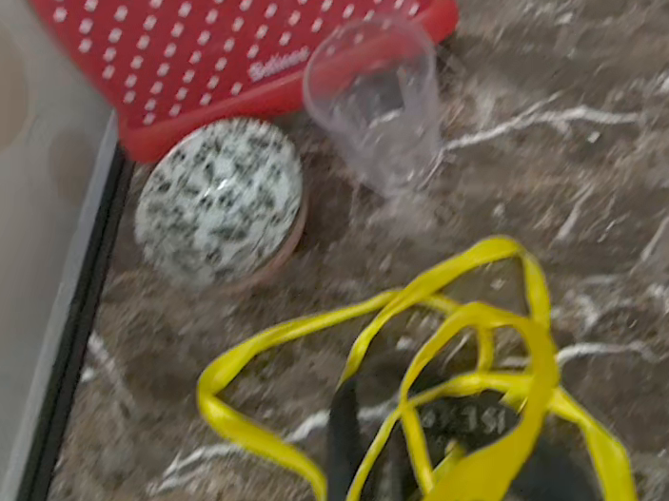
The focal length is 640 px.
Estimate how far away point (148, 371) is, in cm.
43.0
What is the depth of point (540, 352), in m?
0.370
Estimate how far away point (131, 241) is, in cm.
48.0
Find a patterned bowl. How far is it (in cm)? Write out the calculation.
Pixel: (218, 220)
Opposite edges: (135, 211), (303, 196)
Size in pixels = sqrt((303 - 135)^2 + (211 - 196)^2) = 169 px
Actual size: about 11.0 cm
Depth = focal length * actual size / size in pixels = 640 * 11.0 / 169 = 41.7 cm
